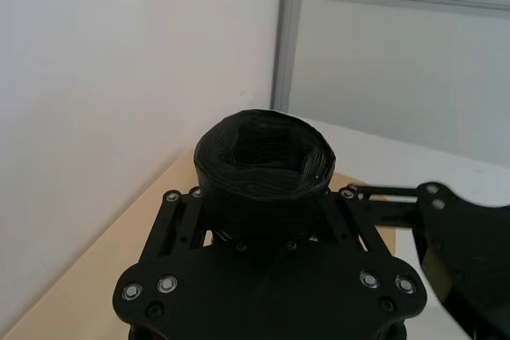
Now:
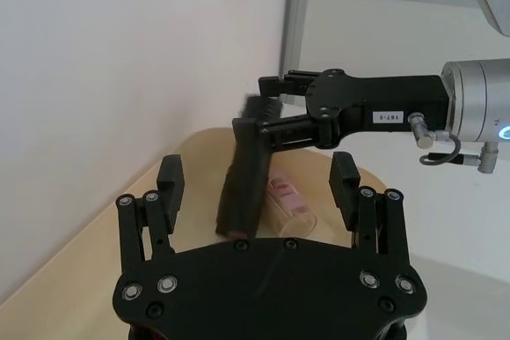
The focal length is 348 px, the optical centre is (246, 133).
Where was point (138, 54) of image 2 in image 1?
[135, 73]
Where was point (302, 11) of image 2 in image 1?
[296, 19]
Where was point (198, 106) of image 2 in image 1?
[195, 120]
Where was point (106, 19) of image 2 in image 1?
[103, 40]
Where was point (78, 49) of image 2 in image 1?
[74, 73]
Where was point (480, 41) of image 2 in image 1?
[474, 47]
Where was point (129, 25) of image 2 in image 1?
[126, 44]
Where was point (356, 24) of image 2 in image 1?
[351, 31]
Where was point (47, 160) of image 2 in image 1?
[43, 191]
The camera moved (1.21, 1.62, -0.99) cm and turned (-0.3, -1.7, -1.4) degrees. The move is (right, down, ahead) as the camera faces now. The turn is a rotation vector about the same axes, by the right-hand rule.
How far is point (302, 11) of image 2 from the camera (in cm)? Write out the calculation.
Same point in image 1: (296, 19)
Lens distortion: small
With the camera's turn undone = (296, 19) rotated by (0.3, 1.7, 1.4) degrees = (309, 18)
Shift in x = 309 - 302 = 7 px, too small to triangulate
Estimated depth: about 65.8 cm
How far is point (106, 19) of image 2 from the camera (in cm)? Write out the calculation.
Same point in image 1: (103, 40)
Lens distortion: small
With the camera's turn undone = (103, 40) rotated by (0.3, 1.7, 1.4) degrees = (117, 36)
Shift in y = 36 - 19 = 17 px
Pixels from centre = 36 - 133 = -97 px
Depth = (focal length * move down - pixels from centre * move ahead) / shift = (348 * 1.62 - (-97) * (-0.99)) / 17 = (563.76 - 96.03) / 17 = 467.73 / 17 = 27.5 cm
